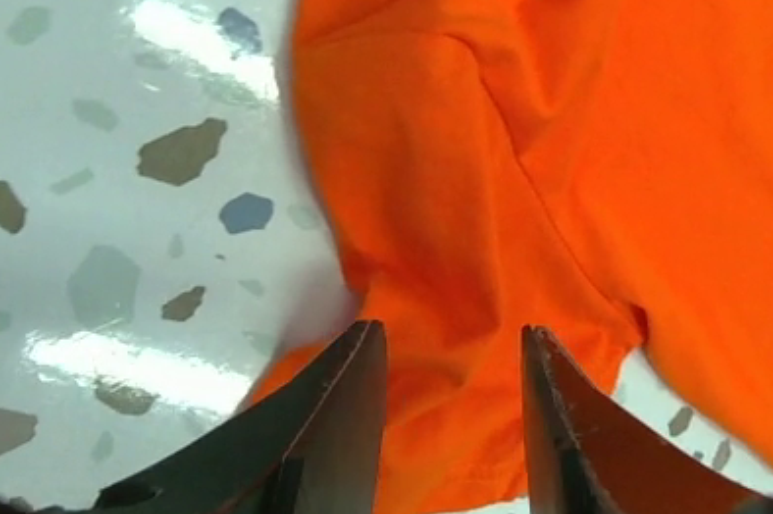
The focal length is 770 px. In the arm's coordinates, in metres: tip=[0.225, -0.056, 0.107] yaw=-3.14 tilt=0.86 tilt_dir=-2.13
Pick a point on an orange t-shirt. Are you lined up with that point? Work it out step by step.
Orange t-shirt: pixel (701, 50)
Spot straight below the gripper: (284, 250)
Gap right in the image ≈ 0.177 m
Gap up in the image ≈ 0.068 m
Image right, in the arm's axes = (cos(yaw), sin(yaw)) = (cos(-3.14), sin(-3.14)) = (-1.000, -0.002)
Image up, in the arm's axes = (-sin(yaw), cos(yaw)) = (0.002, -1.000)
Move = gap right × image right + gap up × image up = 0.177 × (-1.000, -0.002) + 0.068 × (0.002, -1.000) = (-0.177, -0.068) m
New position = tip + move = (0.225, -0.056) + (-0.177, -0.068) = (0.048, -0.124) m
Length of the move = √((-0.177)² + (-0.068)²) = 0.190 m
Lined up (within 0.02 m)? 0.190 ≥ 0.02, so no
